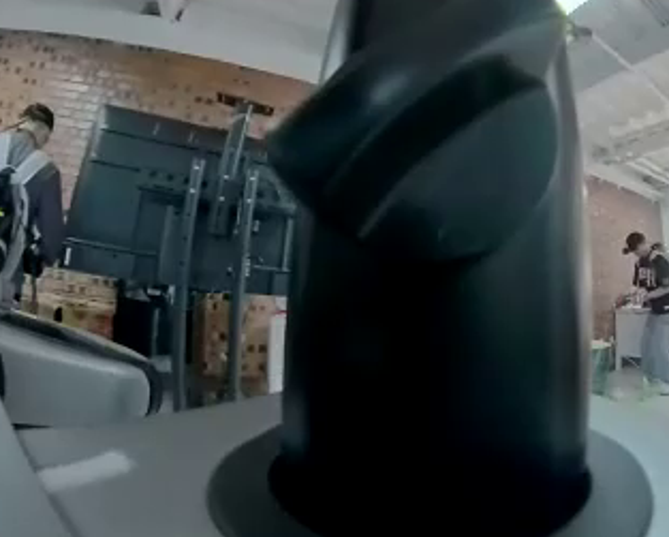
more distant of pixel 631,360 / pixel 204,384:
pixel 631,360
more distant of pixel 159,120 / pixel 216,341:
pixel 216,341
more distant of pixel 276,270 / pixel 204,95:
pixel 204,95
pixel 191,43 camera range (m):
1.79
